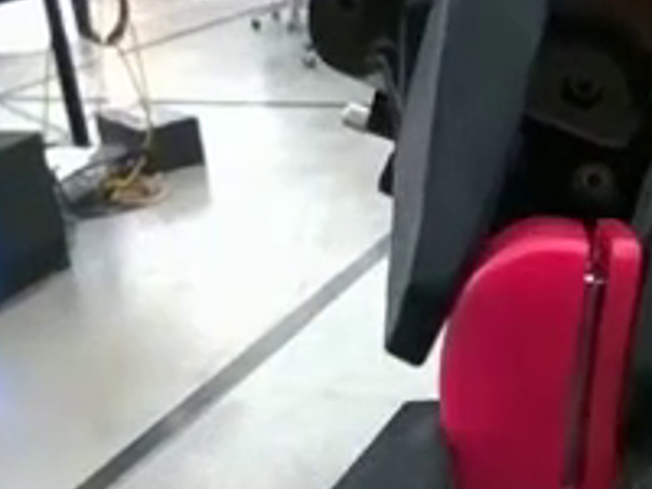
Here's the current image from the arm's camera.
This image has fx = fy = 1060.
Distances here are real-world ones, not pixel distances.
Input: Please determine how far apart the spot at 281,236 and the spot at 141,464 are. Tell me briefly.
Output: Around 5ft.
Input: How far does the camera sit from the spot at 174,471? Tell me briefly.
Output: About 8ft.
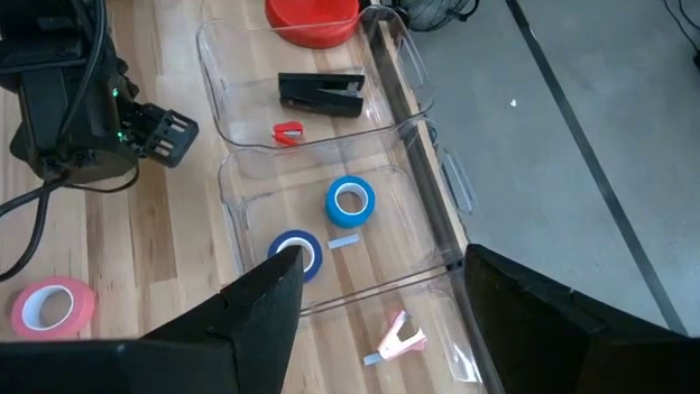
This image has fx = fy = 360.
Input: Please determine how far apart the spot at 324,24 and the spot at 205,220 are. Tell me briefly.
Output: Around 1ft.
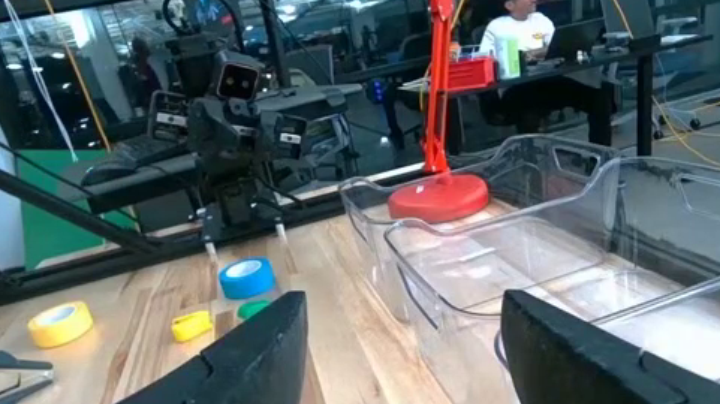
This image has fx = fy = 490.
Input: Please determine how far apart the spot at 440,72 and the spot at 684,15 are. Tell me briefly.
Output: Around 15ft.
